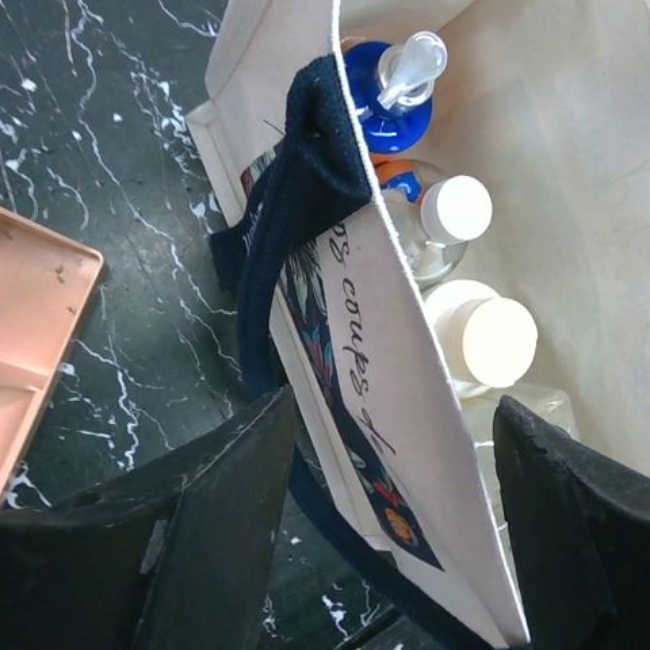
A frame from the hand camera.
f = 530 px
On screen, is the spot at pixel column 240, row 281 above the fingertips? Yes.
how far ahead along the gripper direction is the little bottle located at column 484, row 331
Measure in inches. I'd say 3.7in.
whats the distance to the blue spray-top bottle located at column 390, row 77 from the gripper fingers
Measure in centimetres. I'd put it at 15.0cm.
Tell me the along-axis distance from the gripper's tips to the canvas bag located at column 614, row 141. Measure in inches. Around 6.1in to go.
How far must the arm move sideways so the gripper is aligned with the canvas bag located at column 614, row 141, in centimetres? Roughly 10.7cm right.
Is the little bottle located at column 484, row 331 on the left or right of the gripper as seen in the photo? I'd say right.
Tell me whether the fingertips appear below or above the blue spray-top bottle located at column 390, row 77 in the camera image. In the camera image, the fingertips are below the blue spray-top bottle located at column 390, row 77.
